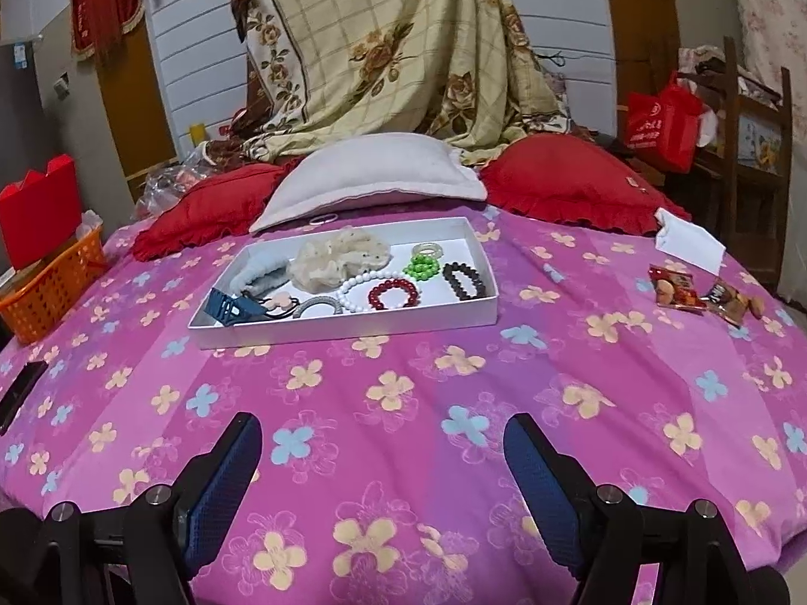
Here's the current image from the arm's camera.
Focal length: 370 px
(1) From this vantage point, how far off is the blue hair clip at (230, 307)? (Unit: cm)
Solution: 36.4 cm
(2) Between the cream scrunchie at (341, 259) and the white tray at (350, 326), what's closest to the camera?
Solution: The white tray
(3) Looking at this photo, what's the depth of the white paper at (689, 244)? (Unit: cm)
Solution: 39.4 cm
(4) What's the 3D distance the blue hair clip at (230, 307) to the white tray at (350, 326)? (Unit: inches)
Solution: 5.0 in
